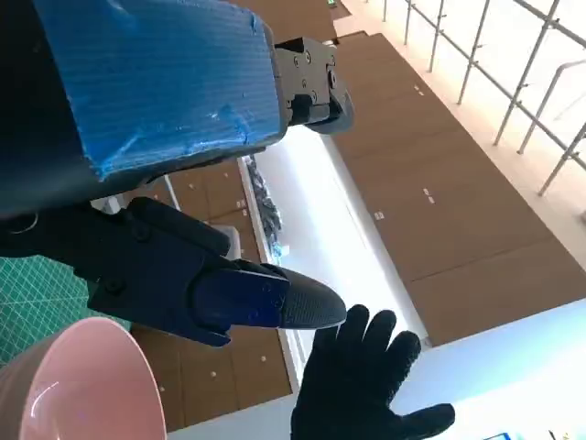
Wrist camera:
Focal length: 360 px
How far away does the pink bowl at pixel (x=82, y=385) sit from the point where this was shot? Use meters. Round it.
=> 0.3
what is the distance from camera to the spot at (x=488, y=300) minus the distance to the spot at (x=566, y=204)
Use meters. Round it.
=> -0.7
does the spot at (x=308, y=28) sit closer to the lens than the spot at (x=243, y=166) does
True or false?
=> False
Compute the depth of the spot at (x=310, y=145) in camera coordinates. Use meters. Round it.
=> 3.1
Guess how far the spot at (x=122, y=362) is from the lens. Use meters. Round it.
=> 0.3
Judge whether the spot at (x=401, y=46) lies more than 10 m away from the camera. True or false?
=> False
